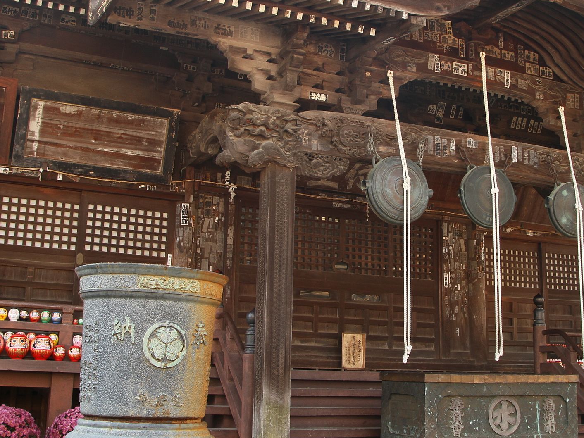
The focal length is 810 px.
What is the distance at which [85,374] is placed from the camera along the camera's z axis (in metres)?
4.99

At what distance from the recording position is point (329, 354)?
434 inches

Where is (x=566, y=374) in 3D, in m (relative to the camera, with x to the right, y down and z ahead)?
(3.13, 1.78, 9.15)

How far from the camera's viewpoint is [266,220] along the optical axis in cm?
804

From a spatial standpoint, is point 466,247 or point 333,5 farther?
point 466,247

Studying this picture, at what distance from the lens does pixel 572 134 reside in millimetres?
10423

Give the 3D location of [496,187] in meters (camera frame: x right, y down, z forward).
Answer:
(2.23, -0.34, 8.70)

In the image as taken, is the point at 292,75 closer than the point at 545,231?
Yes

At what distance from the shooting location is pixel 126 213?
401 inches

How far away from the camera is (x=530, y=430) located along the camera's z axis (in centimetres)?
812

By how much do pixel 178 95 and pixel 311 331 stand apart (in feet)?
11.8

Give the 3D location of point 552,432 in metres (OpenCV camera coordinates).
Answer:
(2.67, 2.19, 8.23)

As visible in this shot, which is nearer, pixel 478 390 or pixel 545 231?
pixel 478 390

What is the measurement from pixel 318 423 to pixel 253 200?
3409mm

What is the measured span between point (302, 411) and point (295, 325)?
2712 mm

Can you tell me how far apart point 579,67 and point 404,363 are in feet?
14.1

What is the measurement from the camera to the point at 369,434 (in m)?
8.47

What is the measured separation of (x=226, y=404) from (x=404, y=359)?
1.90m

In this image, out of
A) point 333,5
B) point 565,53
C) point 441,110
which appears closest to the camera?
point 333,5

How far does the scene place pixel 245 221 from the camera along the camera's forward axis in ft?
35.3

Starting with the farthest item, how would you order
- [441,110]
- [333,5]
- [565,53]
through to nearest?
[441,110] → [565,53] → [333,5]

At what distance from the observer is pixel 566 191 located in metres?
9.44

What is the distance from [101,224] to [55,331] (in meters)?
1.89
